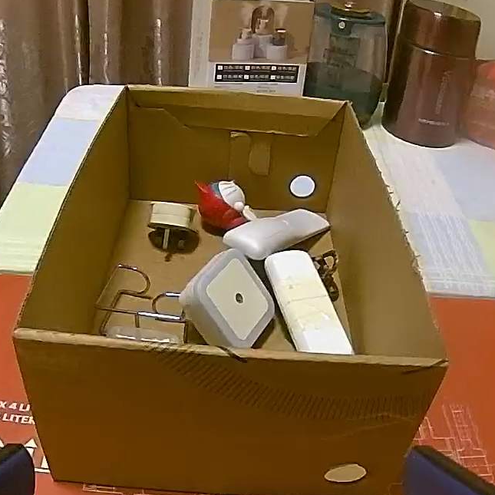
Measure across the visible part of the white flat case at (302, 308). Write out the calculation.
Physical span ≈ 3.9 cm
Edge pixels: (283, 317), (328, 297)
Span in pixels = √((328 − 283)² + (317 − 297)²) = 49 px
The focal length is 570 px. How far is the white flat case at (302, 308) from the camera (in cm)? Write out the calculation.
Distance = focal length × physical span ÷ span in pixels = 570 × 3.9 ÷ 49 = 45.4 cm
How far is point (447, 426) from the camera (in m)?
0.399
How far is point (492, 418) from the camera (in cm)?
40.5
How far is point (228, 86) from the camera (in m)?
0.698
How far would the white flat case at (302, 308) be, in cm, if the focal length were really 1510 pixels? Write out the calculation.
Distance = focal length × physical span ÷ span in pixels = 1510 × 3.9 ÷ 49 = 120.2 cm
